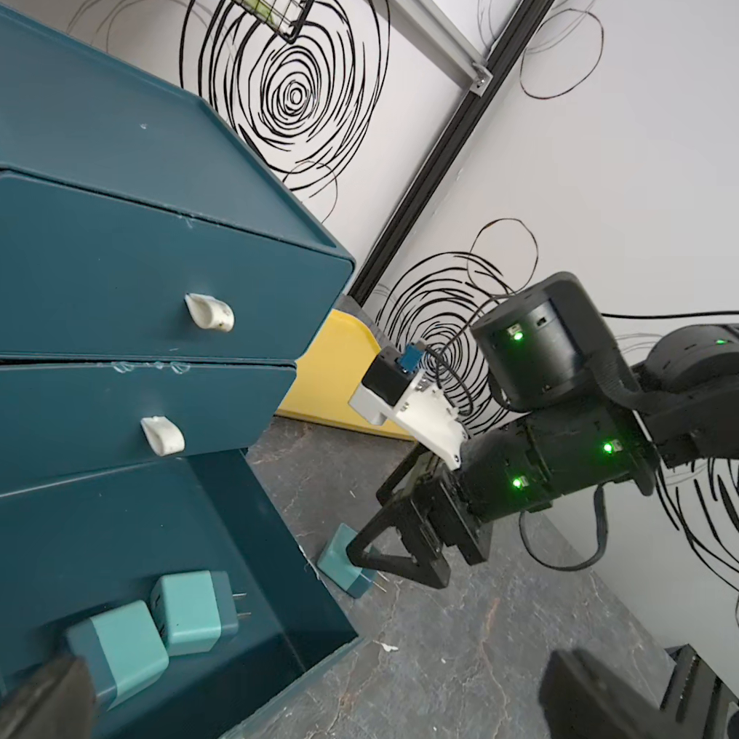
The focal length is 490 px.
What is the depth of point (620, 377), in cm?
28.2
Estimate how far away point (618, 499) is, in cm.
69.3
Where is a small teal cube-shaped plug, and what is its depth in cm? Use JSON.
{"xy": [193, 600], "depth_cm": 30.2}
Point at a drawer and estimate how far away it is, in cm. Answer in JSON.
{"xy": [86, 264], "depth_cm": 19.0}
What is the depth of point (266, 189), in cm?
30.1
